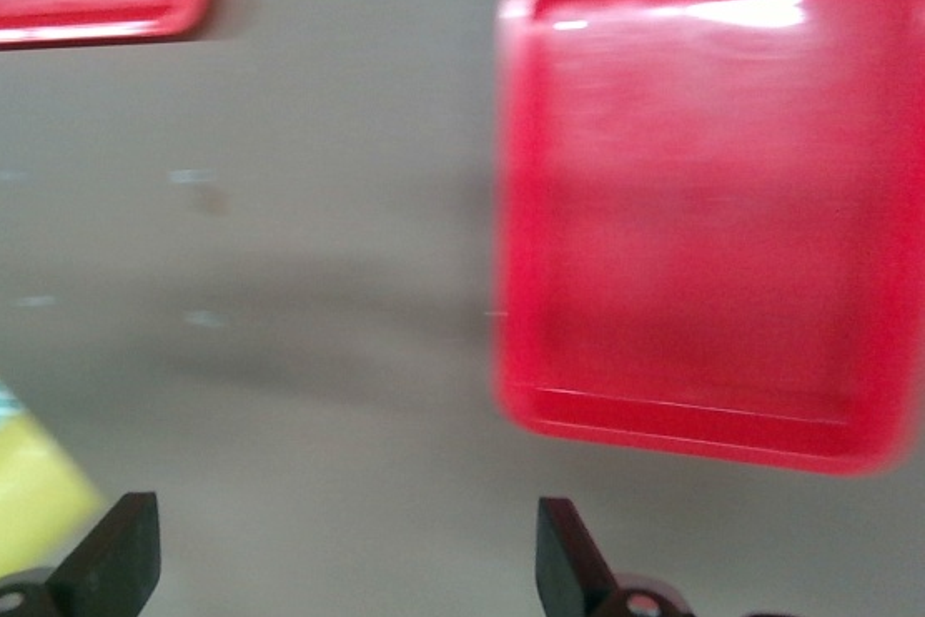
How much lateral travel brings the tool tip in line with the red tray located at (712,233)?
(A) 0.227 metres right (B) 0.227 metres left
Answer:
(A)
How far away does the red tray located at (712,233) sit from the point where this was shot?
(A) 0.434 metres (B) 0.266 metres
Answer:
(A)
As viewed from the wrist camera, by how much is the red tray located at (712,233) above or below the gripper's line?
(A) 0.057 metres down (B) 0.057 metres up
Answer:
(B)
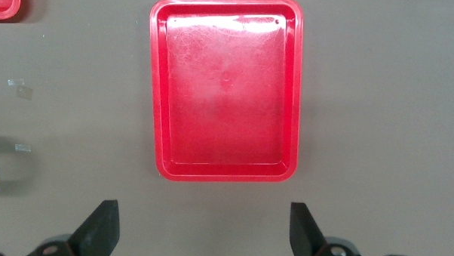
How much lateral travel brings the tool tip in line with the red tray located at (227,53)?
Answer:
0.016 metres right
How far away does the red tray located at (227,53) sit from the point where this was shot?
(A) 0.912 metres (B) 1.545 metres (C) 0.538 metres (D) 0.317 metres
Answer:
(C)
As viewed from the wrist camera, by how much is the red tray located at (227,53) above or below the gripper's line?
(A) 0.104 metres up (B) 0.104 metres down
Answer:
(A)
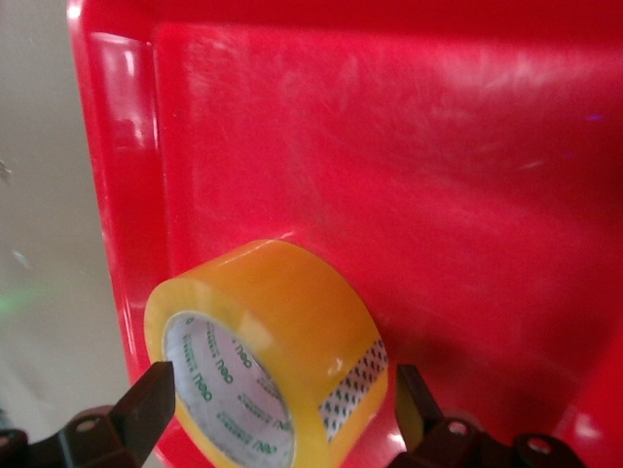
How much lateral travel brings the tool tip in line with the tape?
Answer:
0.005 metres left
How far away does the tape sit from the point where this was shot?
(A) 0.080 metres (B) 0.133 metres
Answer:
(B)
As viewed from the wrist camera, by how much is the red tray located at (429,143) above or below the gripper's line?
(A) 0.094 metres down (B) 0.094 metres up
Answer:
(B)
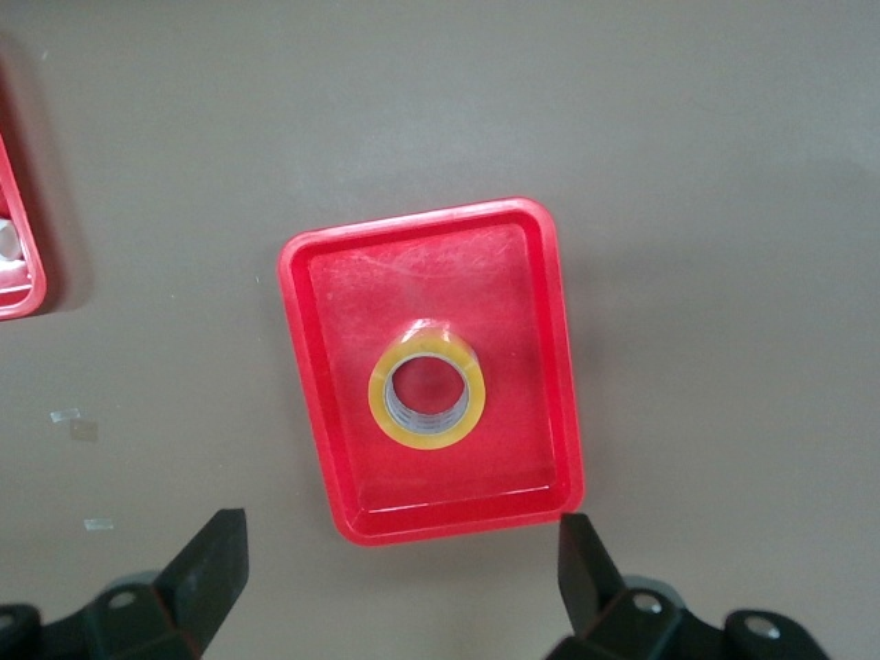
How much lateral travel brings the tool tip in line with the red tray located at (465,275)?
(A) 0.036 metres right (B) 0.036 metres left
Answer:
(A)
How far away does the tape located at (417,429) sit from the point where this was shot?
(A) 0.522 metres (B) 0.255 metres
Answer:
(A)
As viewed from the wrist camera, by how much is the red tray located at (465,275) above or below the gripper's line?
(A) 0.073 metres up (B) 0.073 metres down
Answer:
(A)
